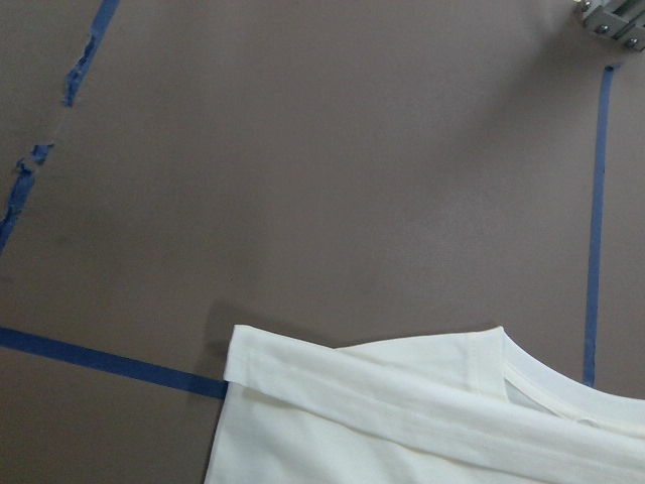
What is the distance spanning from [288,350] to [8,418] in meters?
0.154

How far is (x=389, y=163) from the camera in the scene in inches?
13.38

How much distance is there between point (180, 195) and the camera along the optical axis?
0.299m

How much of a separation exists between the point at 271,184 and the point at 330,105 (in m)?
0.077

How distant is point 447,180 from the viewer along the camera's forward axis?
1.142 feet

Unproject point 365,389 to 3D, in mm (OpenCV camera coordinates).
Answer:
(26, 91, 294)

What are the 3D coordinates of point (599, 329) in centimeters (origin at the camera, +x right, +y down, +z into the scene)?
(20.5, 6.3, 34.8)

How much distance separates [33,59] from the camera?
0.299 metres

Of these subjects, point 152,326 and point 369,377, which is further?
point 369,377

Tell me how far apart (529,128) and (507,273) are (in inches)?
4.95

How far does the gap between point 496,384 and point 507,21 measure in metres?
0.302

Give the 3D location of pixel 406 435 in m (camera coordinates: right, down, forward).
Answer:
(0.052, 0.118, 0.291)

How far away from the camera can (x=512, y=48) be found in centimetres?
39.6

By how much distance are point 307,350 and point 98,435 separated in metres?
0.125

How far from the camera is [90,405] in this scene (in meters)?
0.258

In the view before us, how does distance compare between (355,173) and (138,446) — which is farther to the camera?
(355,173)

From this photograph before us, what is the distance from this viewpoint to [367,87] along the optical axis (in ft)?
1.155

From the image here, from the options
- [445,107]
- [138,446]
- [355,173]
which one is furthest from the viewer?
[445,107]

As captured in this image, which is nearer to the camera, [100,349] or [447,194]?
[100,349]

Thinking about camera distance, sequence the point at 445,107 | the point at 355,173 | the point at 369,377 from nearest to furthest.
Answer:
the point at 369,377
the point at 355,173
the point at 445,107

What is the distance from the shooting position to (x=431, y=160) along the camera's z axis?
13.74 inches

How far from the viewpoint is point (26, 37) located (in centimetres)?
30.1

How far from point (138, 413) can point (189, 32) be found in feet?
0.829
